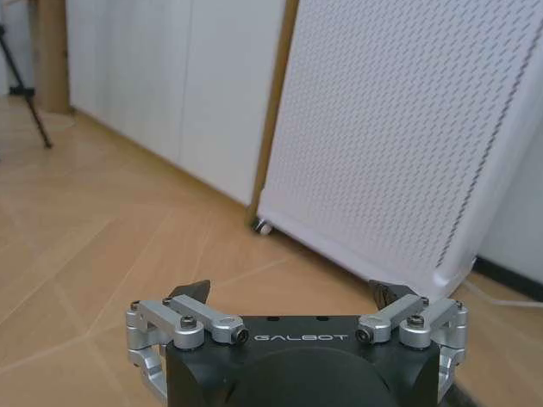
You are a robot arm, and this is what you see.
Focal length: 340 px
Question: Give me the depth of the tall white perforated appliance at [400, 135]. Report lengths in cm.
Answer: 70.8cm

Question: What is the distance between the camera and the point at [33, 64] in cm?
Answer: 204.8cm

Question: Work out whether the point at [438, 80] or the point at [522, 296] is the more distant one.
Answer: the point at [522, 296]

